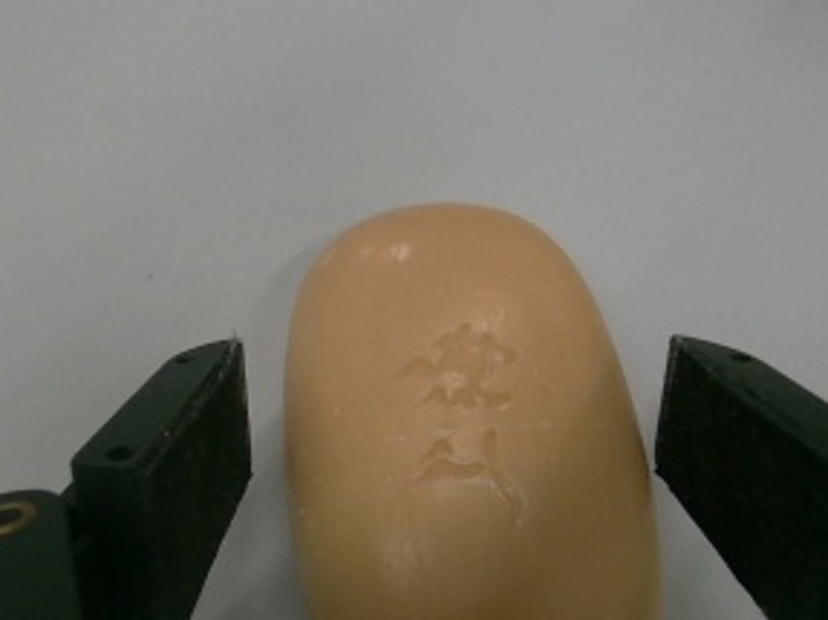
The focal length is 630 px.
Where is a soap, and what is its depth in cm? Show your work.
Position in the image: (471, 459)
Opposite edges: (287, 446), (641, 446)
Apparent size = 641 - 287 = 354 px
Actual size ≈ 5.6 cm
Distance = focal length · actual size / apparent size = 630 · 5.6 / 354 = 10.0 cm
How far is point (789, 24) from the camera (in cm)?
16.6
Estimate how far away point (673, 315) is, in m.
0.132
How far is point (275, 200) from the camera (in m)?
0.142
